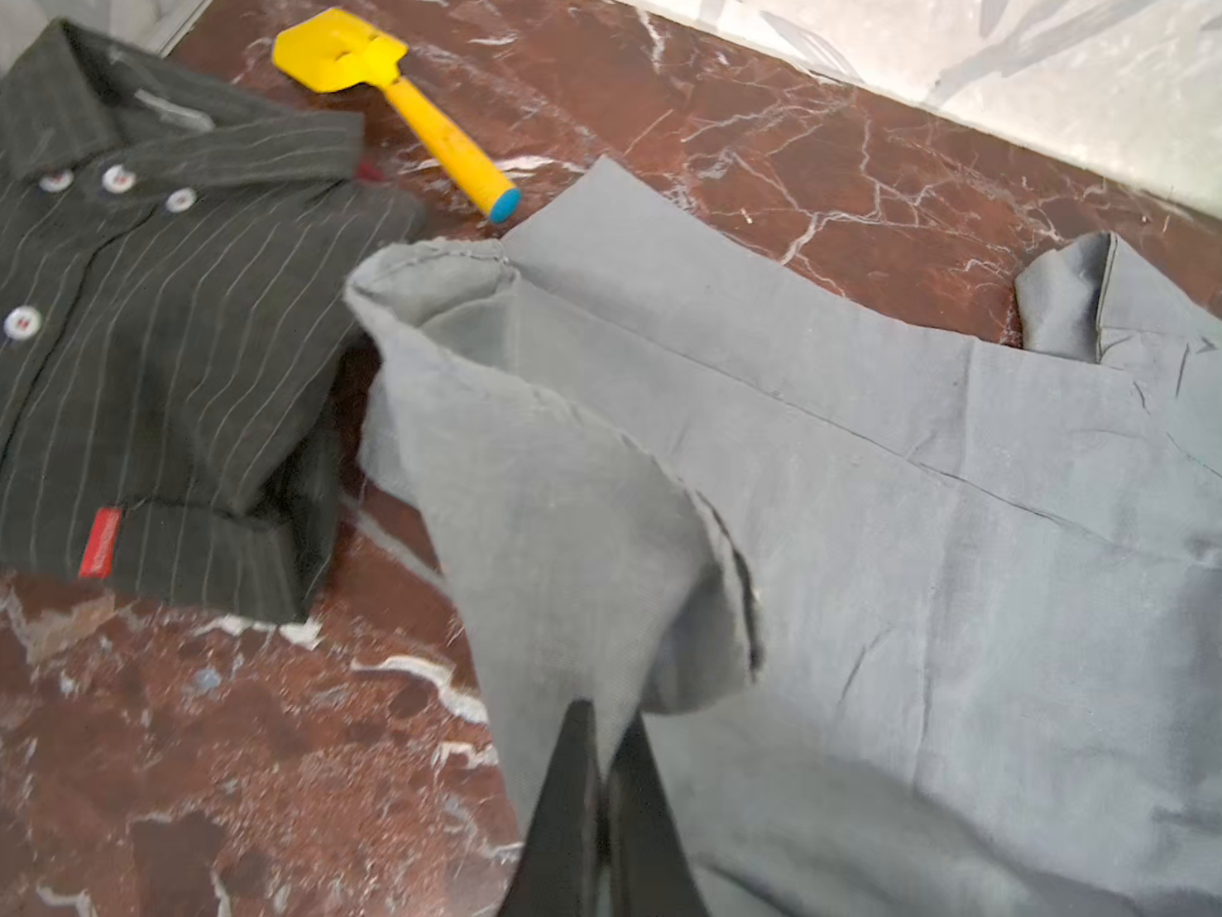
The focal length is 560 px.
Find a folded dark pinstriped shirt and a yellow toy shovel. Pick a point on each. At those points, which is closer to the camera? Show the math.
Folded dark pinstriped shirt: pixel (32, 356), depth ≈ 22.6 cm
Yellow toy shovel: pixel (443, 136), depth ≈ 34.0 cm
Depths: 22.6 < 34.0
Closer: folded dark pinstriped shirt
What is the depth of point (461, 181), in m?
0.342
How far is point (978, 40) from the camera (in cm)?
43.4
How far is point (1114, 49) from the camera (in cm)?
41.5
